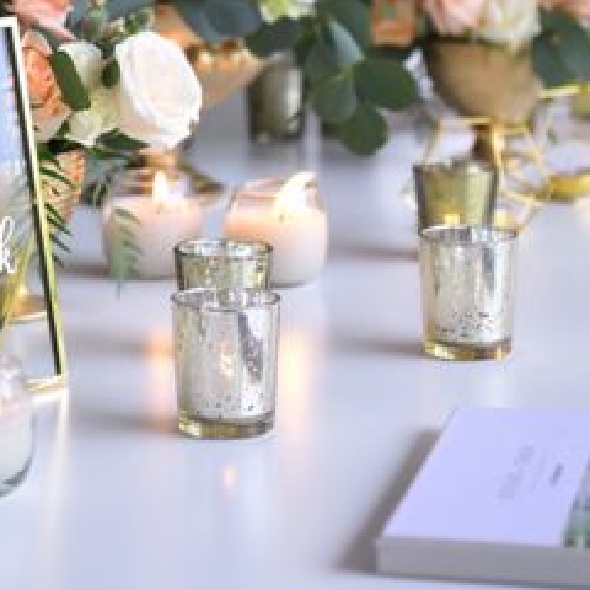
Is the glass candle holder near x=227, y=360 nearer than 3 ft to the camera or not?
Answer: No
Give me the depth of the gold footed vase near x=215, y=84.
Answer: Roughly 7.1 ft
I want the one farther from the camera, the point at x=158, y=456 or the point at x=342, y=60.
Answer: The point at x=342, y=60
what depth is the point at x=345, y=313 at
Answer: Roughly 6.1 ft
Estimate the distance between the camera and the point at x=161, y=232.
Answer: Roughly 6.4 ft
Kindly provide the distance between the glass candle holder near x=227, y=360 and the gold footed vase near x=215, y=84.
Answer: Roughly 1.8 ft
